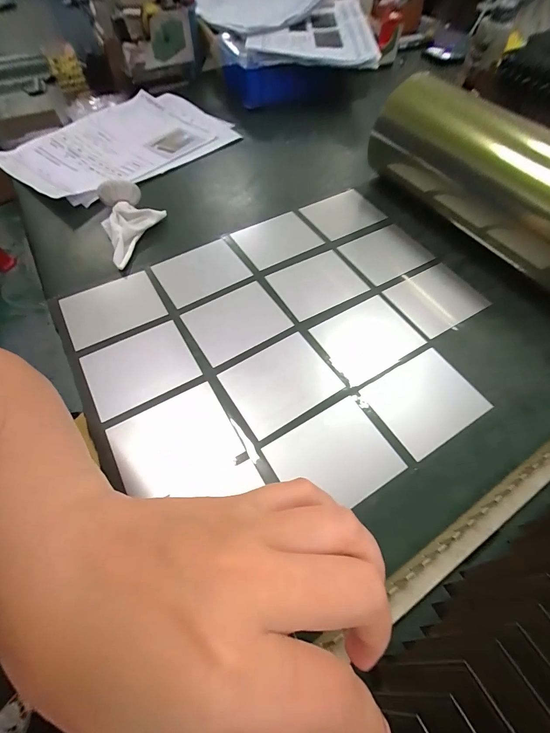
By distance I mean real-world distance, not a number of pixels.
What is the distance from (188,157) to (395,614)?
24.83 inches

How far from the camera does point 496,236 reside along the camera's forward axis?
0.412m

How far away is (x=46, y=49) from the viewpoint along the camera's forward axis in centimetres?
62.1

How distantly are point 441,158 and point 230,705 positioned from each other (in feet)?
1.774

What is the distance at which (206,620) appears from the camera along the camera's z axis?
0.093 m

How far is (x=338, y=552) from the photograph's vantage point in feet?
0.383

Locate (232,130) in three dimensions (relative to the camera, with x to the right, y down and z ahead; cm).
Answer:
(-7.6, -42.6, 58.4)

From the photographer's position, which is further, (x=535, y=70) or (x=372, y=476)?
(x=535, y=70)

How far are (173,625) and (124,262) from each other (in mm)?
390

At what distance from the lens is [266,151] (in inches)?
23.12

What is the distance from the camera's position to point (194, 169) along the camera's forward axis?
529 mm

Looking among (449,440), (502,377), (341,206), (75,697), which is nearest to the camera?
(75,697)

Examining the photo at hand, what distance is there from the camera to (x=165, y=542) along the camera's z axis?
115mm

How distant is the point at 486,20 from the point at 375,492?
84.4cm

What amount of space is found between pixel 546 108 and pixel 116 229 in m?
0.647

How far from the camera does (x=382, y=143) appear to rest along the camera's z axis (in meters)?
0.454

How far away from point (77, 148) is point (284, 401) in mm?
561

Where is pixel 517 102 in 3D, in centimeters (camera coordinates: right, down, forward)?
(37.7, -41.1, 50.5)

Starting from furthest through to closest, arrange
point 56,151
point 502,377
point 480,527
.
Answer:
point 56,151
point 502,377
point 480,527

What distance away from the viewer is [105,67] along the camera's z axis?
26.50 inches

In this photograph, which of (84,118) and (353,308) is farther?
(84,118)

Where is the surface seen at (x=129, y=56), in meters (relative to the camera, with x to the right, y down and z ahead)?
(-0.267, -0.569, 0.595)
